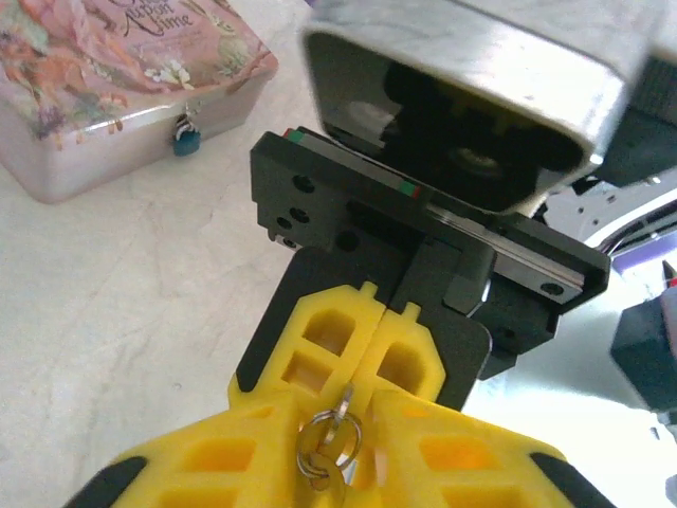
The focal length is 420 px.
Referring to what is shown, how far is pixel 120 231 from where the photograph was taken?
0.34 m

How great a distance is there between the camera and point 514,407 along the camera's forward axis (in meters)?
0.51

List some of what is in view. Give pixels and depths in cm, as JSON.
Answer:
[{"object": "padlock", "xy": [187, 139], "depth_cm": 37.2}, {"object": "pink illustrated box", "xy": [107, 95], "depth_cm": 29.3}]

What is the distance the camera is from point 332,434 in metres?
0.09

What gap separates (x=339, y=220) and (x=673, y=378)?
0.75 metres

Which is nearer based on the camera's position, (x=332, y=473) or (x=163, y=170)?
(x=332, y=473)

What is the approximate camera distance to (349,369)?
0.09m

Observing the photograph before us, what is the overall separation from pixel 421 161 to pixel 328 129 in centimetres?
2.0

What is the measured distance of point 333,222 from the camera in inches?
4.65

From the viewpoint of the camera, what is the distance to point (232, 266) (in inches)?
15.21

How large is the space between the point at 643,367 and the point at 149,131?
0.77 metres

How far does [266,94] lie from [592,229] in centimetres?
39.8

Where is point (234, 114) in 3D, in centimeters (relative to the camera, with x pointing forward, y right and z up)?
(42.9, -10.2, 14.5)

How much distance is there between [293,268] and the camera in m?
0.10

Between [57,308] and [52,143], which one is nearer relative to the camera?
[52,143]

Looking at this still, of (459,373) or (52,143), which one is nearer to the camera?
(459,373)

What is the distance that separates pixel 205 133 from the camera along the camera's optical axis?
41.5 cm

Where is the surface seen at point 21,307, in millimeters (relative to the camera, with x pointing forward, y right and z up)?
(283, -214, -36)
